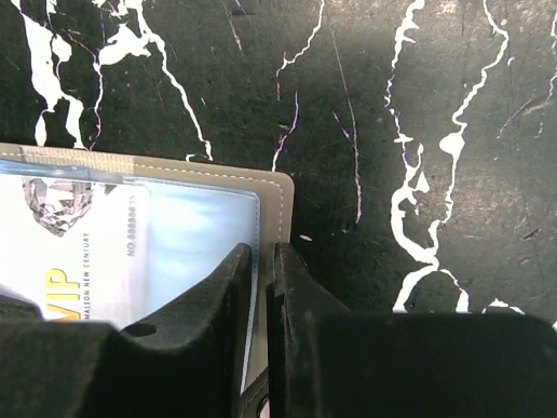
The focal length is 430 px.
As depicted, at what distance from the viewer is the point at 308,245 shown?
5.95 inches

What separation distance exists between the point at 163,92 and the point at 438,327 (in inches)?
5.15

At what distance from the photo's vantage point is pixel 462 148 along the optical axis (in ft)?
0.428

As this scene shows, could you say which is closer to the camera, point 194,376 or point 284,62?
point 194,376

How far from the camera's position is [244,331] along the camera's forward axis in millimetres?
141

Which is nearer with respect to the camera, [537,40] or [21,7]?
[537,40]

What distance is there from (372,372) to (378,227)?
0.116 meters

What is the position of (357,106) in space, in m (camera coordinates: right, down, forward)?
(0.025, -0.032, 0.132)

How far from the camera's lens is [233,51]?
135 mm

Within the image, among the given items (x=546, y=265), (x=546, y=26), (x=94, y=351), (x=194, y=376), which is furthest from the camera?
(x=546, y=265)

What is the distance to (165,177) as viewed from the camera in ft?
0.501

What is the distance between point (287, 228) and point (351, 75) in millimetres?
55

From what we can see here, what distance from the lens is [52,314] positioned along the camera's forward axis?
169 millimetres

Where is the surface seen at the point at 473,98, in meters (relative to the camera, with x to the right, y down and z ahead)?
(0.058, -0.033, 0.125)

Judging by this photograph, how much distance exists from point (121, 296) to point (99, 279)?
10 millimetres

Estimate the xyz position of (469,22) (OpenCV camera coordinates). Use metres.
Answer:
(0.054, -0.053, 0.119)

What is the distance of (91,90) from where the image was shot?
0.148m

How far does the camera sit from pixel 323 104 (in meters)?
0.134

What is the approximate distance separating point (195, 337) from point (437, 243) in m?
0.102

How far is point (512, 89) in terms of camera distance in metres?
0.122

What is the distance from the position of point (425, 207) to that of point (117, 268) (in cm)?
11.3

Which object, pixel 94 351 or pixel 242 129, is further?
pixel 242 129

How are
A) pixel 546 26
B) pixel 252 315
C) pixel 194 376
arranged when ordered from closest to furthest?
pixel 194 376
pixel 546 26
pixel 252 315
